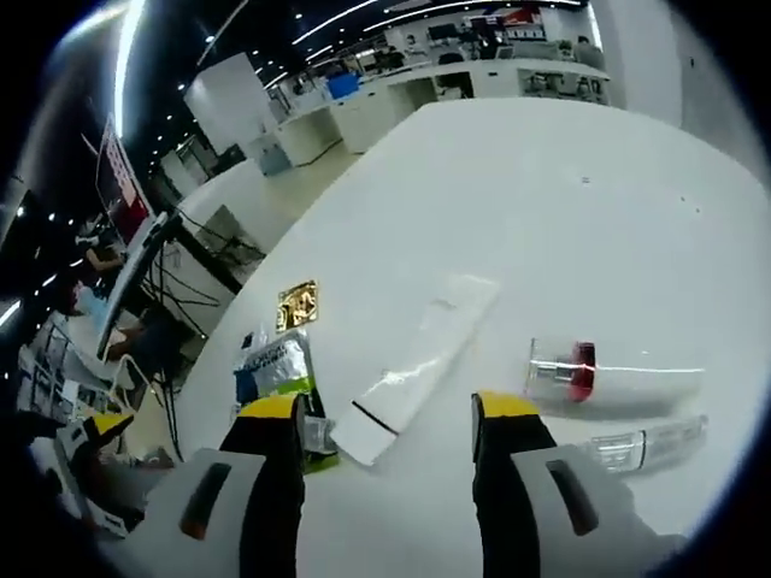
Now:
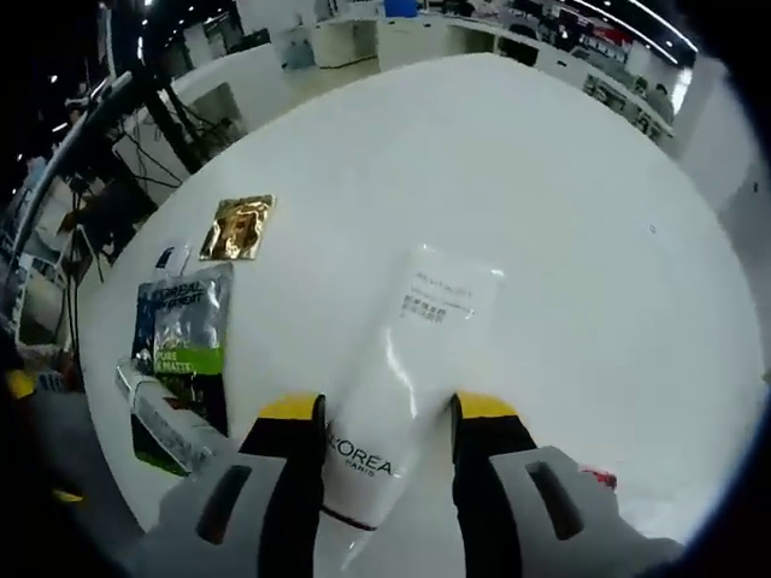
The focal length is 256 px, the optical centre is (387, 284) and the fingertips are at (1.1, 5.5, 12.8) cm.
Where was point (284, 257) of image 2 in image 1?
[340, 317]
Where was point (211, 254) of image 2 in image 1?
[285, 326]
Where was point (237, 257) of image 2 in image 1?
[305, 321]
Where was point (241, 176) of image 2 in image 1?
[284, 274]
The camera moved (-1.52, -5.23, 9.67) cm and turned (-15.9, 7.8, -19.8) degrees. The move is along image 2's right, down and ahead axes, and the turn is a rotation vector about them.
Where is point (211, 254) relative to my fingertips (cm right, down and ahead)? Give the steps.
Match in image 1: (285, 326)
Lens distortion: too large to triangulate
Depth ≈ 16.9 cm
Right of the camera ≈ -14.1 cm
Down from the camera ≈ -2.4 cm
Offset = (right, down, depth) - fingertips = (-14.1, -2.4, 16.9) - (1.1, 5.5, 12.8) = (-15.2, -7.9, 4.1) cm
Would closing now pinch that exact spot? no
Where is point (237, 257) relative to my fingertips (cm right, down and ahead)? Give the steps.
Match in image 1: (305, 321)
Lens distortion: too large to triangulate
Depth ≈ 16.6 cm
Right of the camera ≈ -11.1 cm
Down from the camera ≈ -2.1 cm
Offset = (right, down, depth) - fingertips = (-11.1, -2.1, 16.6) - (1.1, 5.5, 12.8) = (-12.2, -7.6, 3.8) cm
Would closing now pinch that exact spot? no
